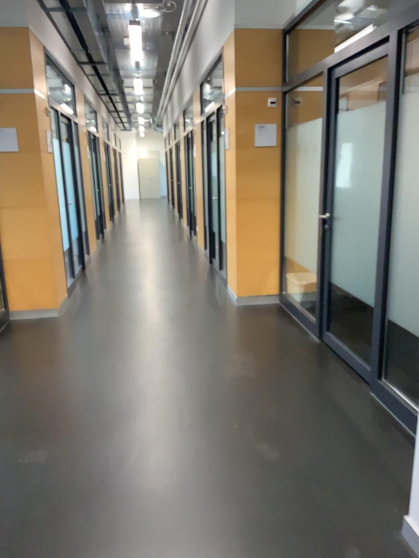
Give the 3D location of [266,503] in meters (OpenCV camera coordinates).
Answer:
(0.24, 0.96, 2.00)

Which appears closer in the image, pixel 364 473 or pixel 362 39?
pixel 364 473

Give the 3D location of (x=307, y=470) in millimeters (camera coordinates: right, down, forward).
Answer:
(456, 908, 2205)

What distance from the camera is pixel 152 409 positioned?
2.79m

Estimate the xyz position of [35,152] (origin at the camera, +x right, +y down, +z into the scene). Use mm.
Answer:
(-1651, -1176, 4426)

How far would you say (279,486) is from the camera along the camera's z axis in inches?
82.8

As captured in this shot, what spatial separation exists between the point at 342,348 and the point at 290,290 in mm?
1584

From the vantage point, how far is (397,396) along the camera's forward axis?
2.67 m

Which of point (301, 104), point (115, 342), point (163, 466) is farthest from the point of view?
point (301, 104)

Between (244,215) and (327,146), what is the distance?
1.36 metres

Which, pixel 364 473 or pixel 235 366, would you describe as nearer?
pixel 364 473

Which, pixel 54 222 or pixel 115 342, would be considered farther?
pixel 54 222

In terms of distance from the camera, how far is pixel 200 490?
6.84 ft

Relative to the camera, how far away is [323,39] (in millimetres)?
3891

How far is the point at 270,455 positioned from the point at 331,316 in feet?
6.60

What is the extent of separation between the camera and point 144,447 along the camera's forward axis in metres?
2.42

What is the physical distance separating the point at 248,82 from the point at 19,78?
210cm

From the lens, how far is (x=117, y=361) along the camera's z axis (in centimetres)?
350

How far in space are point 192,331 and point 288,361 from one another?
3.31 ft

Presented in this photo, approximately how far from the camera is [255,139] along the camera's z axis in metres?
4.52

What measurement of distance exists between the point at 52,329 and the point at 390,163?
3178 mm

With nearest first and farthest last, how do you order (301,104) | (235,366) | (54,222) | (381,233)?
(381,233), (235,366), (301,104), (54,222)

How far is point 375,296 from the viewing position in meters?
2.82
